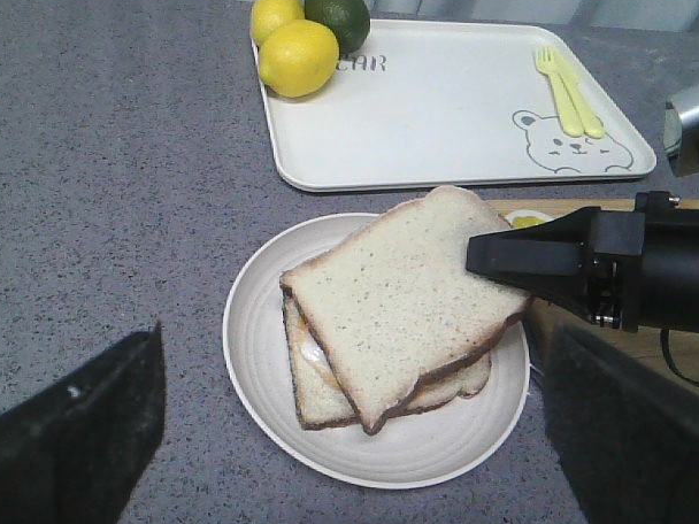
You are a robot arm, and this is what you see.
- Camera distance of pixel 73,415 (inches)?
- Somewhere near 2.9 inches.
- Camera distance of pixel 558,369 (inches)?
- Somewhere near 3.8 inches.
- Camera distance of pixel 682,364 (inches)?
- Somewhere near 15.9 inches.
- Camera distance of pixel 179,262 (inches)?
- Somewhere near 15.9 inches.
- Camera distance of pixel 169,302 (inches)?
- Somewhere near 15.1 inches.
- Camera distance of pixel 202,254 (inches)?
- Somewhere near 16.2 inches.
